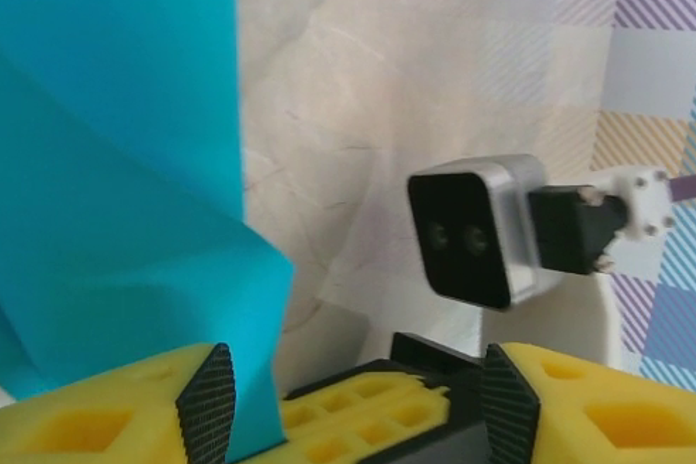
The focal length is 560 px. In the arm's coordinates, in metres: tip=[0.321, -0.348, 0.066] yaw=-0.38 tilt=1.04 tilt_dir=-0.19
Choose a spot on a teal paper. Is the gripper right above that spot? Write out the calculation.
Teal paper: pixel (88, 248)
Spot straight below the gripper: (191, 309)
Gap right in the image ≈ -0.016 m
Gap up in the image ≈ 0.019 m
Image right, in the arm's axes = (cos(yaw), sin(yaw)) = (cos(-0.38), sin(-0.38)) = (0.929, -0.371)
Image up, in the arm's axes = (-sin(yaw), cos(yaw)) = (0.371, 0.929)
Move = gap right · image right + gap up · image up = -0.016 · (0.929, -0.371) + 0.019 · (0.371, 0.929) = (-0.008, 0.024) m
New position = tip + move = (0.321, -0.348) + (-0.008, 0.024) = (0.313, -0.324) m
Distance to move = √((-0.008)² + 0.024²) = 0.025 m
Lined up (within 0.02 m)? 0.025 ≥ 0.02, so no
